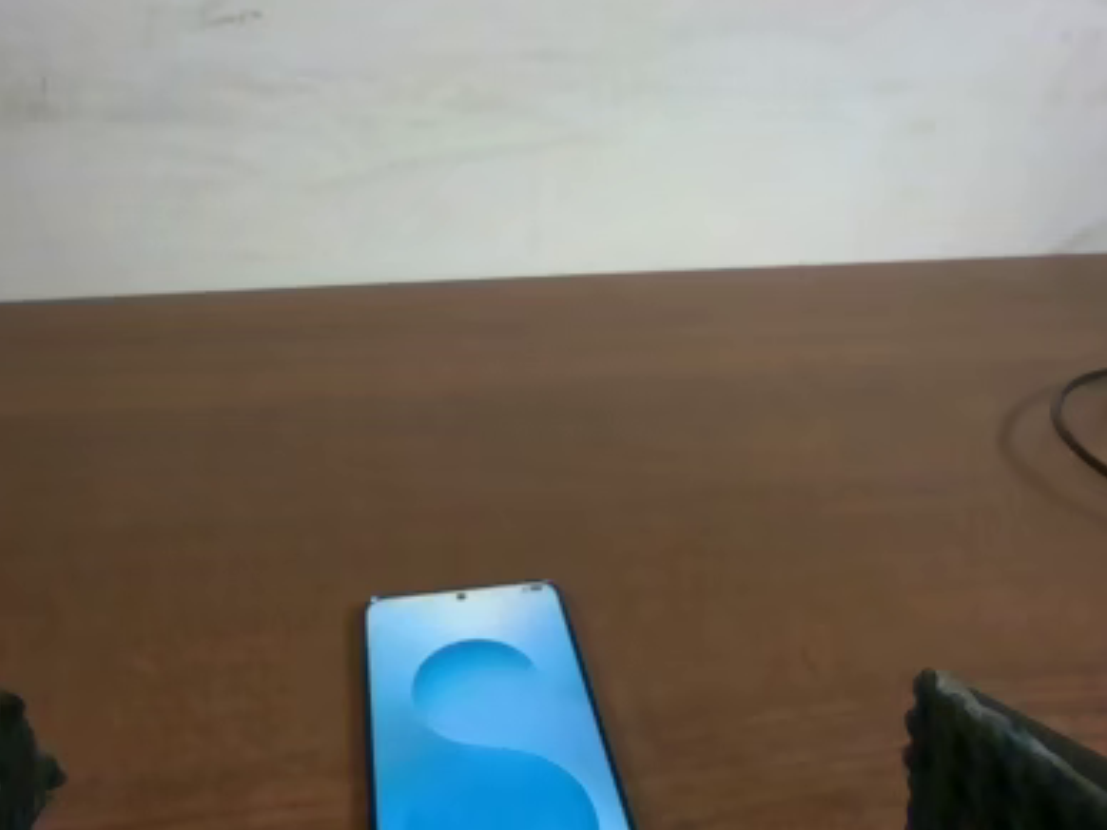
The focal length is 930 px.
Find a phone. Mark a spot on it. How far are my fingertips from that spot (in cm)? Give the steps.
Where the fingertips would meet: pixel (472, 738), depth ~ 9.5 cm
Phone: pixel (500, 820), depth ~ 27.2 cm
Forward = object depth - fingertip depth = 27.2 - 9.5 = 17.7 cm
Right of the fingertips ~ 0.7 cm
Down from the fingertips ~ 8.7 cm
Distance = sqrt(forward**2 + right**2 + down**2) = sqrt(17.7**2 + 0.7**2 + 8.7**2) = 19.7 cm
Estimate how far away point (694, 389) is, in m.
0.510
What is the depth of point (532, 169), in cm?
60.5
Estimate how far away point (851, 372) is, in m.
0.526
